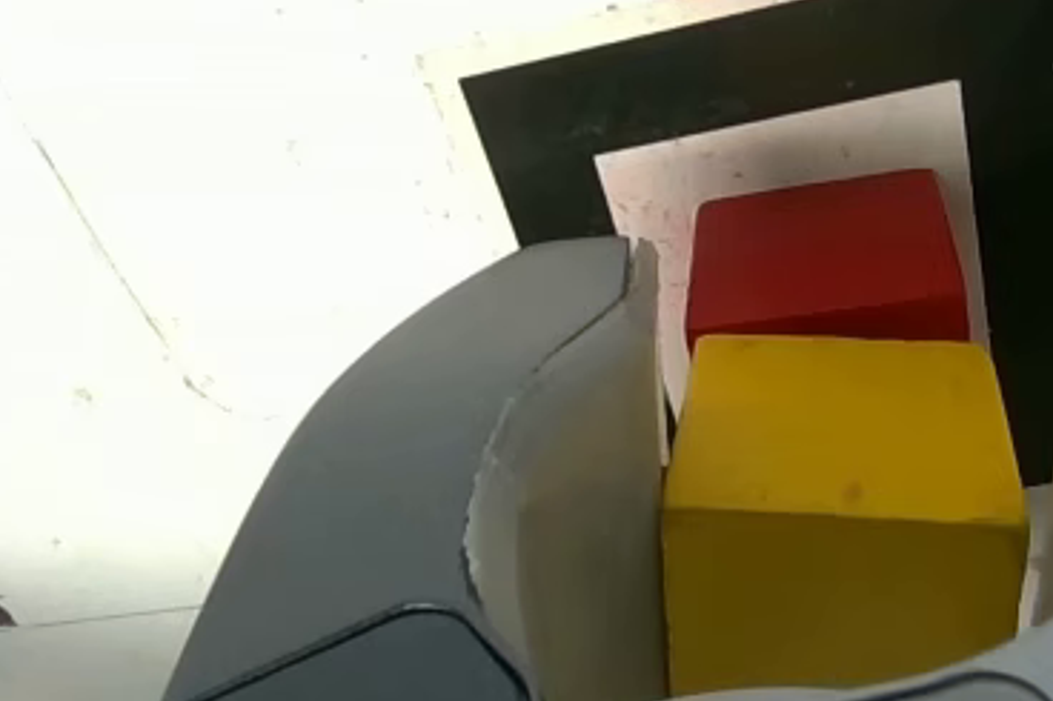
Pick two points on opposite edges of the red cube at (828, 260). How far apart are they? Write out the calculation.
Actual span ≈ 4.0 cm
Opposite edges: (690, 268), (955, 254)
Span in pixels = sqrt((955 - 690)^2 + (268 - 254)^2) = 265 px
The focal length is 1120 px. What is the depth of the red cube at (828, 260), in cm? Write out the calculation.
Distance = focal length * actual span / span in pixels = 1120 * 4.0 / 265 = 16.9 cm
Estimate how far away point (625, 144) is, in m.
0.19
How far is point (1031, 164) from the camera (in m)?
0.18
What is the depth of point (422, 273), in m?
0.21
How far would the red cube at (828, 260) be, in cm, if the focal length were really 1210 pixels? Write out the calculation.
Distance = focal length * actual span / span in pixels = 1210 * 4.0 / 265 = 18.3 cm
